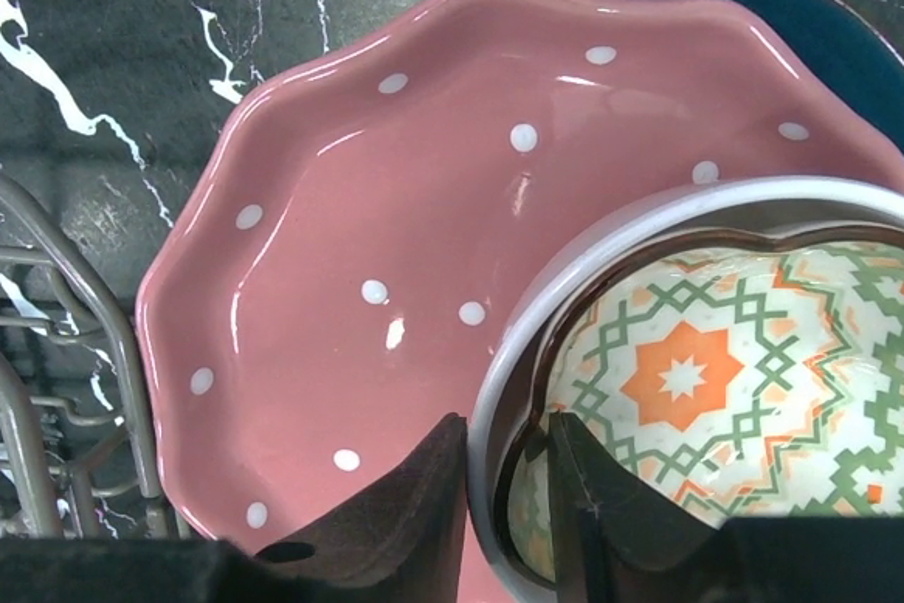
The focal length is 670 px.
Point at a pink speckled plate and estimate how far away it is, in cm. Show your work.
Pixel: (420, 158)
Endpoints: (149, 376), (775, 39)
Span in pixels = sqrt((775 - 149)**2 + (376 - 39)**2) = 711 px
Actual span ~ 15.3 cm
Distance = focal length * actual span / span in pixels = 670 * 15.3 / 711 = 14.4 cm
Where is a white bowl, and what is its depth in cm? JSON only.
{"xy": [772, 205], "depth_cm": 12.2}
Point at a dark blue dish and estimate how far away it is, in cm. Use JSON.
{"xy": [855, 62], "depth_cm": 15.5}
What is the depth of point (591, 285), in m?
0.132
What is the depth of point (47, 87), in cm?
19.2
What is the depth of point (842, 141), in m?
0.147
